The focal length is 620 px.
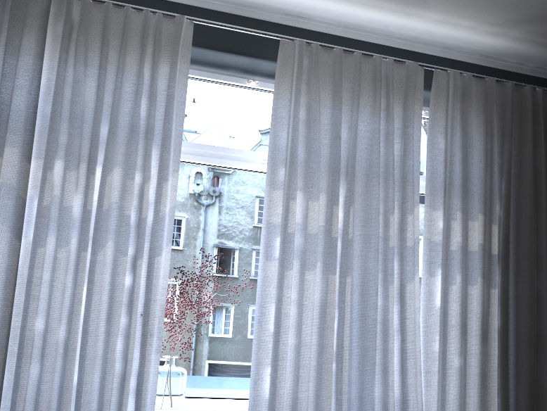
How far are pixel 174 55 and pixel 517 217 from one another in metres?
2.06

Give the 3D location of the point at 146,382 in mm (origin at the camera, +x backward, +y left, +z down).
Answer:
(-2773, 565, 788)

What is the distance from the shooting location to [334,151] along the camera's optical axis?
3.19 meters

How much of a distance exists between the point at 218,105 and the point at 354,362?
158 cm

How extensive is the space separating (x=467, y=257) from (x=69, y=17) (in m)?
2.32

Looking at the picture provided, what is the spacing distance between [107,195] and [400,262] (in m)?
1.48

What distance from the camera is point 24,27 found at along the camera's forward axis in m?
2.94

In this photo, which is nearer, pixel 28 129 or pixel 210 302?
pixel 28 129

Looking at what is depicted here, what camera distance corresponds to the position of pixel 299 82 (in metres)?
3.19

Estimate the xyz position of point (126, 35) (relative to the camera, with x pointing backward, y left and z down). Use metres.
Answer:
(-3.00, 0.70, -0.80)

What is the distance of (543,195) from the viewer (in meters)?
3.49

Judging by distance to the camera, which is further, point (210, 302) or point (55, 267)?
point (210, 302)

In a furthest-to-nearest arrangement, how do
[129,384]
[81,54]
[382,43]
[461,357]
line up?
[382,43] → [461,357] → [81,54] → [129,384]

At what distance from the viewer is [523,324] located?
3.35 metres

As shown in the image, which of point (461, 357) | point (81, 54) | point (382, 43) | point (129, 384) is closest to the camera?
point (129, 384)

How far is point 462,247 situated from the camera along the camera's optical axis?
334 centimetres

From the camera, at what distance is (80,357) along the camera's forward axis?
2712 mm

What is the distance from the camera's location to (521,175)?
352 cm

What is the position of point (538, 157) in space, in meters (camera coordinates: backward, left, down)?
(-3.55, -1.52, -0.27)

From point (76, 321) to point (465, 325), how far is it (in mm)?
1946

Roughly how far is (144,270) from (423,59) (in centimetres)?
203

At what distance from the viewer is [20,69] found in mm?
2917

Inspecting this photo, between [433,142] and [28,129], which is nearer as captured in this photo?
[28,129]
